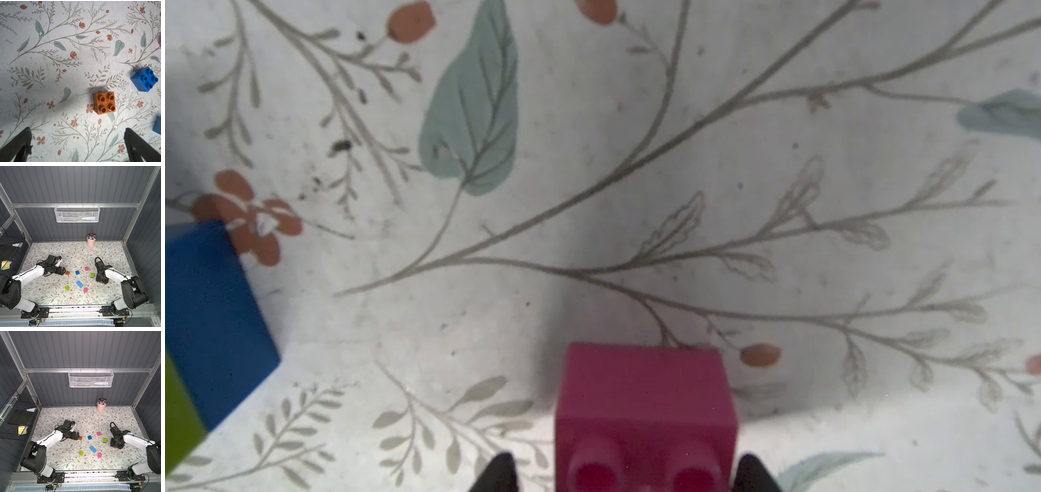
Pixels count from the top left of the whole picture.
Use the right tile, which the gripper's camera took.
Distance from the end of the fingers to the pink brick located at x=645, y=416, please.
approximately 2.0 centimetres

